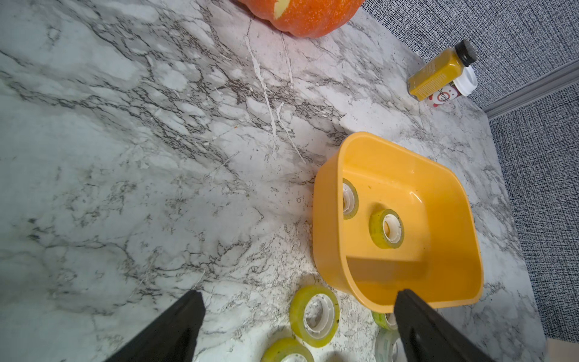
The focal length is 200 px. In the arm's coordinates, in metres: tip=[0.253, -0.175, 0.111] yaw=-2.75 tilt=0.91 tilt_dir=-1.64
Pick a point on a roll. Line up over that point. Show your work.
Roll: at (314, 296)
Going straight down, the gripper lands at: (238, 278)
Gap right in the image ≈ 0.068 m
Gap up in the image ≈ -0.016 m
Image right, in the arm's axes = (cos(yaw), sin(yaw)) = (cos(-2.75), sin(-2.75)) = (-0.924, -0.382)
Image up, in the arm's axes = (-sin(yaw), cos(yaw)) = (0.382, -0.924)
Move = gap right · image right + gap up · image up = 0.068 · (-0.924, -0.382) + (-0.016) · (0.382, -0.924) = (-0.069, -0.011) m
Target = tip + move = (0.253, -0.175) + (-0.069, -0.011) = (0.184, -0.186) m
Distance to move = √((-0.069)² + (-0.011)²) = 0.070 m
Lined up already (within 0.02 m)? 0.070 ≥ 0.02, so no
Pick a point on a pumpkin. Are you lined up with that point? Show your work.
Pumpkin: at (308, 18)
Going straight down, the gripper lands at: (238, 278)
Gap right in the image ≈ 0.041 m
Gap up in the image ≈ 0.258 m
Image right, in the arm's axes = (cos(yaw), sin(yaw)) = (cos(-2.75), sin(-2.75)) = (-0.924, -0.382)
Image up, in the arm's axes = (-sin(yaw), cos(yaw)) = (0.382, -0.924)
Move = gap right · image right + gap up · image up = 0.041 · (-0.924, -0.382) + 0.258 · (0.382, -0.924) = (0.061, -0.254) m
Target = tip + move = (0.253, -0.175) + (0.061, -0.254) = (0.314, -0.429) m
Distance to move = √(0.061² + (-0.254)²) = 0.261 m
Lined up (within 0.02 m)? 0.261 ≥ 0.02, so no
